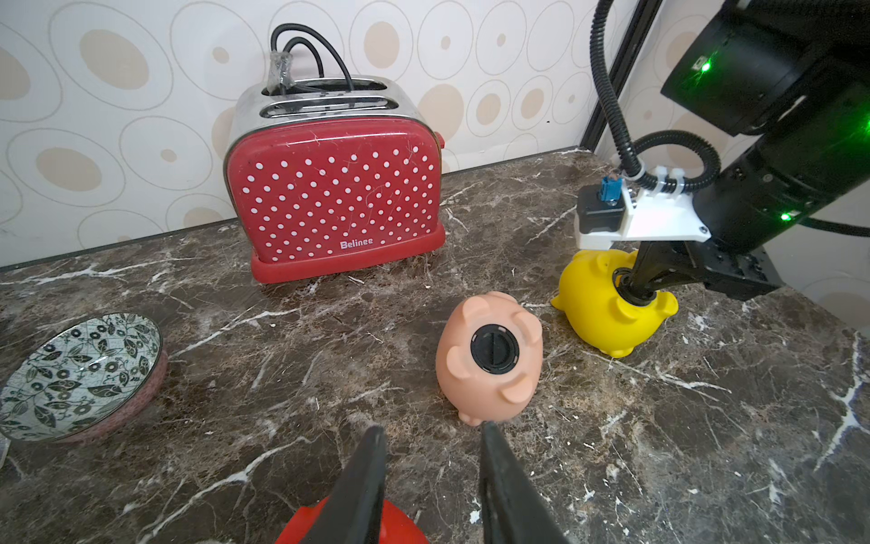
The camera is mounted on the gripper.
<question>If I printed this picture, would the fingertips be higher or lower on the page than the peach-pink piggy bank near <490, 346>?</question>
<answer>lower</answer>
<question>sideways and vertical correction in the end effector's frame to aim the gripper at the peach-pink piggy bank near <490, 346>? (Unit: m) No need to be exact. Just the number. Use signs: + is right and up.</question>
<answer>[0.06, -0.10]</answer>
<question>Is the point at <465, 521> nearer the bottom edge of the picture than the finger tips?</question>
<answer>yes</answer>
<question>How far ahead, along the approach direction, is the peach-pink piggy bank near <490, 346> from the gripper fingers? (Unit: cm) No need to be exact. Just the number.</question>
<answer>16</answer>
